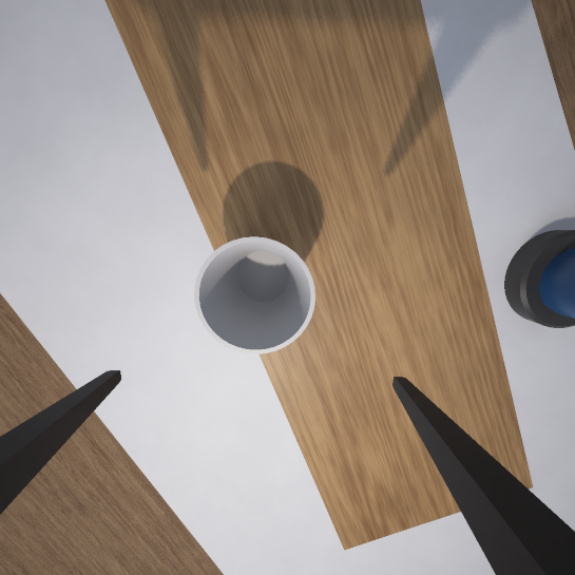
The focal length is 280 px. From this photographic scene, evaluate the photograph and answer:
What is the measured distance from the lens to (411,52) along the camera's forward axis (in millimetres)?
221

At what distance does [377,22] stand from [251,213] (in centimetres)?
17.9

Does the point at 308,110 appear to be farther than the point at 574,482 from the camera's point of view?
No

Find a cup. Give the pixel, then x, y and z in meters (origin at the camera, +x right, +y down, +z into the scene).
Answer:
(254, 295), at (-0.030, 0.008, 0.255)

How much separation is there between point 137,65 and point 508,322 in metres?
0.401

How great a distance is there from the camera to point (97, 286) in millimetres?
255

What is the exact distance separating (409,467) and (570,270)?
246 mm

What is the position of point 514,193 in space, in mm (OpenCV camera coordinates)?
(204, -85, 247)

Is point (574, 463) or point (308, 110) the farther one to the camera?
point (574, 463)

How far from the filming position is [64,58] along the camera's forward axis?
0.217 meters

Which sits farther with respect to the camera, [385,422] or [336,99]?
[385,422]

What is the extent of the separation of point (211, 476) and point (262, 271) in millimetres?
232

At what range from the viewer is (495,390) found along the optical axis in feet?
0.942

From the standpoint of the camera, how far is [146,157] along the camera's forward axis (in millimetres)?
233

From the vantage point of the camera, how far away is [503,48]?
22.2cm

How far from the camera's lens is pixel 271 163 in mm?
236

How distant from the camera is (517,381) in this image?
0.939 ft

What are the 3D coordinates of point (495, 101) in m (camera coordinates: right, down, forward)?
(0.175, -0.157, 0.231)
